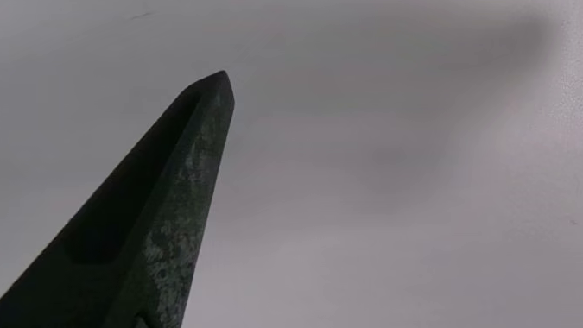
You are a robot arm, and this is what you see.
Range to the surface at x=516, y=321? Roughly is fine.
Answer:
Its depth is about 18 cm.
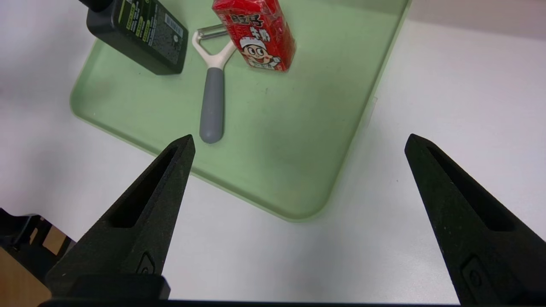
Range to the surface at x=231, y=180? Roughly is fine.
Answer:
Its depth is about 29 cm.
